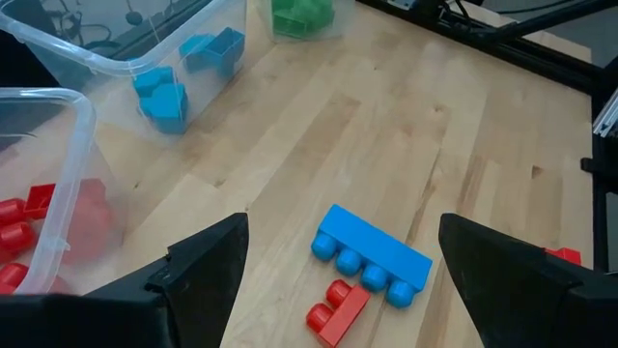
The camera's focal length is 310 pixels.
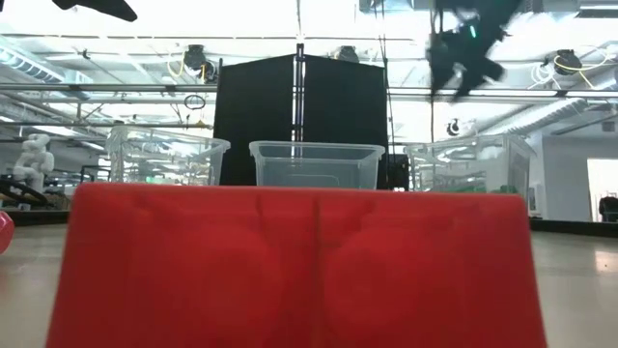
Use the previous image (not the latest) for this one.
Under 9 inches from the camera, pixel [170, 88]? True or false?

false

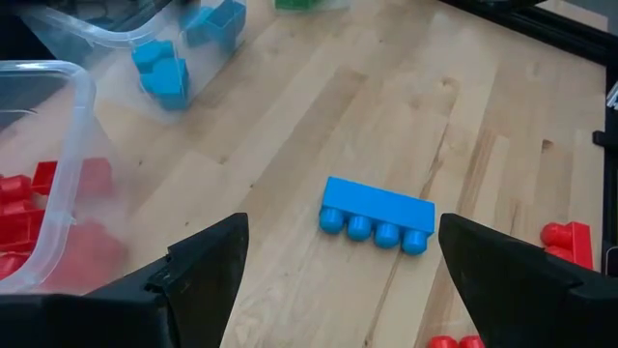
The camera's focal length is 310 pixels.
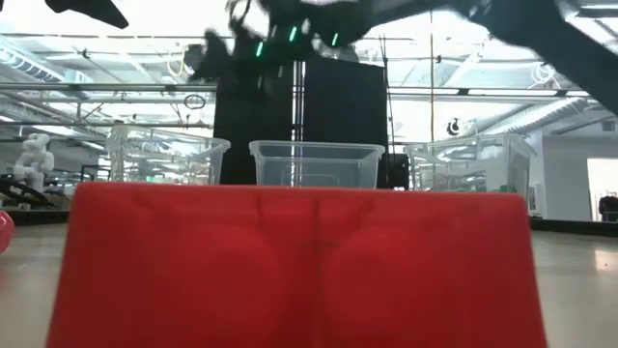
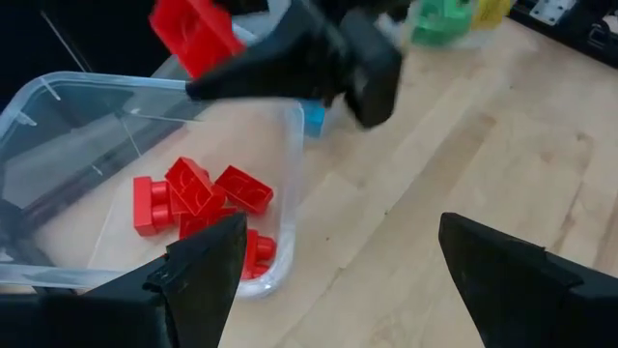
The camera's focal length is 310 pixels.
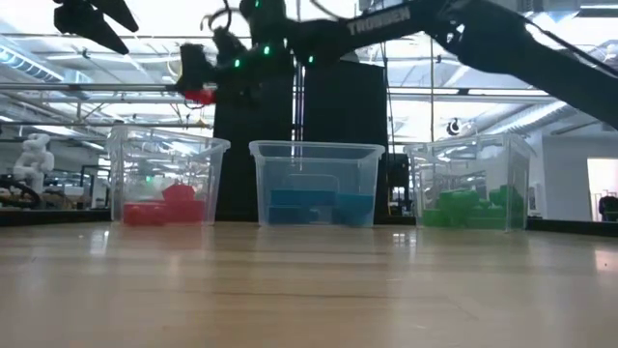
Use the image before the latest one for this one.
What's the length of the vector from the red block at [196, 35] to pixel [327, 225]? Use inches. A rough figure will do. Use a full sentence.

As the crow flies, the red block at [196, 35] to pixel [327, 225] is 11 inches.

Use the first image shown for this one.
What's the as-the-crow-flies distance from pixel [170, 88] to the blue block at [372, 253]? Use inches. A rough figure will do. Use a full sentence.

The direct distance between pixel [170, 88] and the blue block at [372, 253] works out to 12 inches.

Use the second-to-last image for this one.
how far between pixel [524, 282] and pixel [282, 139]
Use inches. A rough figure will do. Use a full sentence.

A string stretched from pixel [524, 282] to pixel [282, 139] would measure 16 inches.

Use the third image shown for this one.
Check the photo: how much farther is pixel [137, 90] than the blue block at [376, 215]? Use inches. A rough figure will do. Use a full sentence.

Along the optical axis, pixel [137, 90] is offset behind the blue block at [376, 215] by 3 inches.

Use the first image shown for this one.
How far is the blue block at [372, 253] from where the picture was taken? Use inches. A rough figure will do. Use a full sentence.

The range from the camera to the blue block at [372, 253] is 14 inches.

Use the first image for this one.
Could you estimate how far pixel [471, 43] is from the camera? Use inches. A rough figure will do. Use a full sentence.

Pixel [471, 43] appears at a camera distance of 25 inches.

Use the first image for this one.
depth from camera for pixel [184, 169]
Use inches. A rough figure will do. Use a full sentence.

From where the picture was taken, pixel [184, 169] is about 16 inches away.

